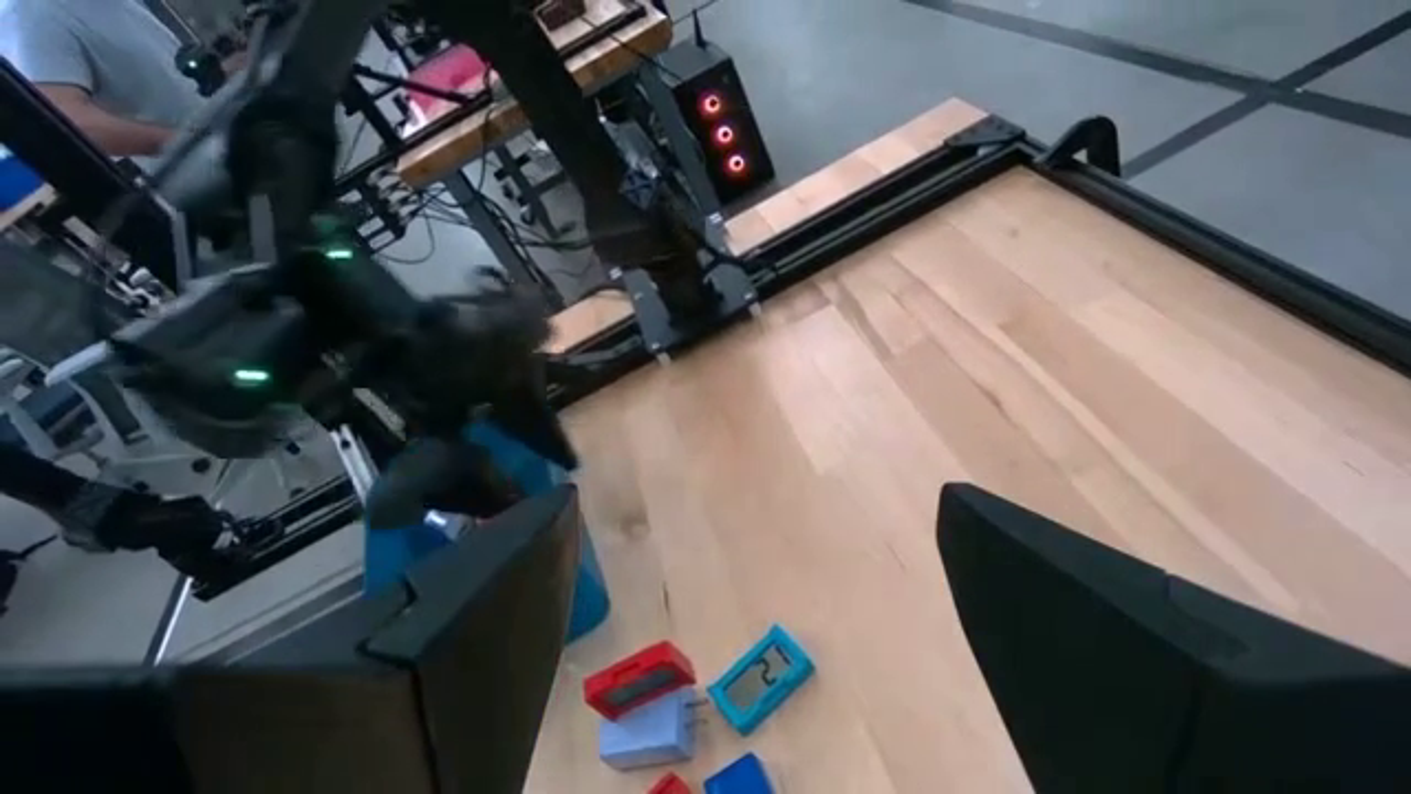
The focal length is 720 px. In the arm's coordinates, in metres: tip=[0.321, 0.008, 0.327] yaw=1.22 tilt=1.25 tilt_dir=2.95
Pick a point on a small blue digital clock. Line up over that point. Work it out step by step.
Small blue digital clock: at (772, 671)
Spot straight below the gripper: below the picture
Gap right in the picture ~ -0.116 m
Gap up in the picture ~ 0.157 m
Picture right, in the arm's axes = (cos(yaw), sin(yaw)) = (cos(1.22), sin(1.22)) = (0.344, 0.939)
Picture up, in the arm's axes = (-sin(yaw), cos(yaw)) = (-0.939, 0.344)
Move = gap right * picture right + gap up * picture up = -0.116 * (0.344, 0.939) + 0.157 * (-0.939, 0.344) = (-0.187, -0.055) m
Goal = tip + move = (0.321, 0.008) + (-0.187, -0.055) = (0.134, -0.047) m
Distance to move = sqrt((-0.187)**2 + (-0.055)**2) = 0.195 m
Lined up before moving (within 0.02 m)? 0.195 >= 0.02, so no
